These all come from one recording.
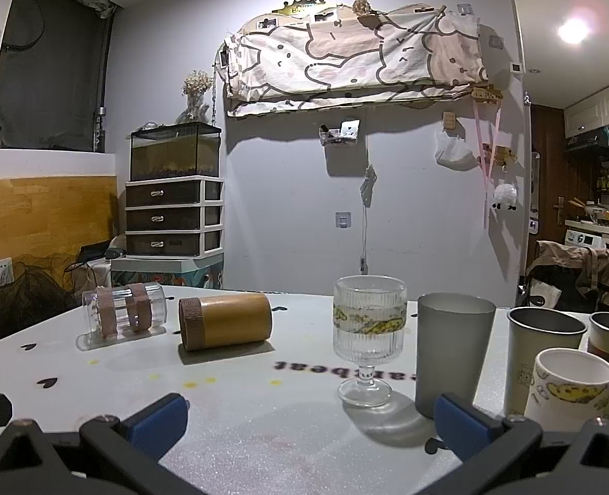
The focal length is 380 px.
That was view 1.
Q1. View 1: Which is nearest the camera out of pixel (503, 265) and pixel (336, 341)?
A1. Pixel (336, 341).

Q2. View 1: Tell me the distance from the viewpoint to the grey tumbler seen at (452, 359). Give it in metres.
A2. 0.311m.

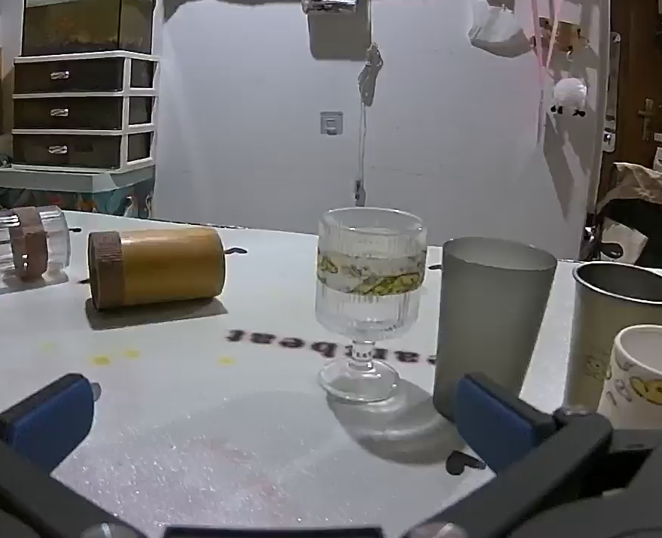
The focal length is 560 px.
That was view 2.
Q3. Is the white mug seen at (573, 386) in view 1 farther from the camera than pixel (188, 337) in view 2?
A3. No.

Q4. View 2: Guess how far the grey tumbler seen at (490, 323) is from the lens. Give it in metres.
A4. 0.330m.

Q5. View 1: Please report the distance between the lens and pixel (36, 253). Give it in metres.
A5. 1.147m.

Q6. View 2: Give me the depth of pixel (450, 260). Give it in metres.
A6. 0.338m.

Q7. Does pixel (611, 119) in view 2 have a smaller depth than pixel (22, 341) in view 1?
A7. No.

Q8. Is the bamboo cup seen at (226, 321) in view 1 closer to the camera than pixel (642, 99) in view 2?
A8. Yes.

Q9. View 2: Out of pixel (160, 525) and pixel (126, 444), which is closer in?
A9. Pixel (160, 525).

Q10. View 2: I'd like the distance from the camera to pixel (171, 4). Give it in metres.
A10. 1.293m.

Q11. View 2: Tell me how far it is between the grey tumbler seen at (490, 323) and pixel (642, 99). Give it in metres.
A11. 3.404m.

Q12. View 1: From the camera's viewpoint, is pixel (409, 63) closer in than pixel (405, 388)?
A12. No.

